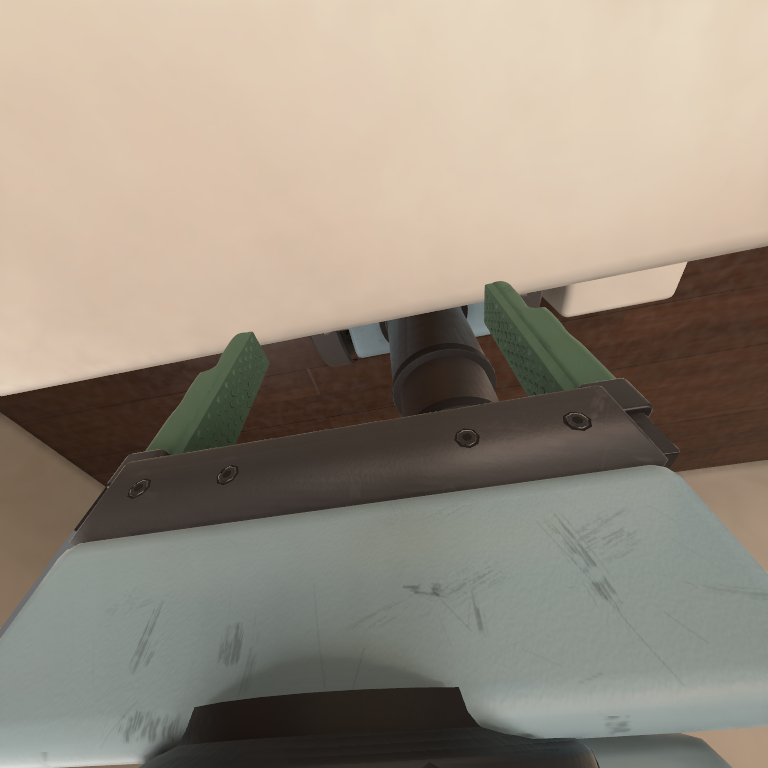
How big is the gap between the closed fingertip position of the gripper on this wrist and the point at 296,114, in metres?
0.124

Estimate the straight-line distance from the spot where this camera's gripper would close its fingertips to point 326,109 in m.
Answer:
0.122

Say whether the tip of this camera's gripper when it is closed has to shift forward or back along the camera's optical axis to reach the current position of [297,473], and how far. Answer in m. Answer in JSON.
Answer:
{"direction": "back", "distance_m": 0.088}

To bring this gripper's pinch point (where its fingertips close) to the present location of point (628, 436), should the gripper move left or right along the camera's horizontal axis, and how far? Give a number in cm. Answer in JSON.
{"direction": "right", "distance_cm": 5.0}

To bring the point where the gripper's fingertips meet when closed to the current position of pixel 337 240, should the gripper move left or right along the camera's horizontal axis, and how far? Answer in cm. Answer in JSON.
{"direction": "left", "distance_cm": 2.4}

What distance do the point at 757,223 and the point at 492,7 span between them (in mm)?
223

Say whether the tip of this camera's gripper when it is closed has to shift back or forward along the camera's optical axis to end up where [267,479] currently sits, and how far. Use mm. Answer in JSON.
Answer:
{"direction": "back", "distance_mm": 88}

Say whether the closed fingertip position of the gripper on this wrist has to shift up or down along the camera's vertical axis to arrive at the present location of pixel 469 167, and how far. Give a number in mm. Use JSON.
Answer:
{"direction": "up", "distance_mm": 101}

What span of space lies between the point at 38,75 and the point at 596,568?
29.0 centimetres

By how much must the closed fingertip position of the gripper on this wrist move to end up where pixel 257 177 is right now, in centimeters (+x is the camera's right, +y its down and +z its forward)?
(-6.8, -9.5, 3.3)

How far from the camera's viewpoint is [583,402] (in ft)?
0.201

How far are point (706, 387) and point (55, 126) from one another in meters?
2.008

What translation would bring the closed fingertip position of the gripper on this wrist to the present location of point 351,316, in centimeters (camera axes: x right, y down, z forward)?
(-1.8, -2.5, 9.3)

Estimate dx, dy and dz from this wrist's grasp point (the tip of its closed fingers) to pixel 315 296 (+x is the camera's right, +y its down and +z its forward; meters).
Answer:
(-0.044, -0.038, 0.081)

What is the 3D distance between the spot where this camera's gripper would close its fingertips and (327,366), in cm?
109.1

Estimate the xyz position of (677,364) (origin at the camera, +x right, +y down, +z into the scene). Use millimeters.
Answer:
(1216, -81, 1272)

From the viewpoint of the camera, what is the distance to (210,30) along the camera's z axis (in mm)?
145

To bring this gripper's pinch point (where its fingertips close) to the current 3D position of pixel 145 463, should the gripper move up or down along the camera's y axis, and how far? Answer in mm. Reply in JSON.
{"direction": "down", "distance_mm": 47}

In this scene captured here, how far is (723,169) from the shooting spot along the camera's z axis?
188 millimetres

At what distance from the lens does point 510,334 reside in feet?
0.377
